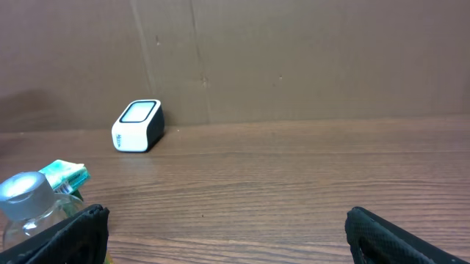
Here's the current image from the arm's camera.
Question: Relative to my fingertips, how far to the side is the green packet at (67, 175)? Use a full sentence.
Answer: Taken left-right from the claw, the green packet at (67, 175) is located 0.198 m left.

Question: Along the approach direction, how far is the green packet at (67, 175) past the fingertips? Use a full sentence.
Answer: Along where the gripper points, the separation between its tips and the green packet at (67, 175) is 0.161 m.

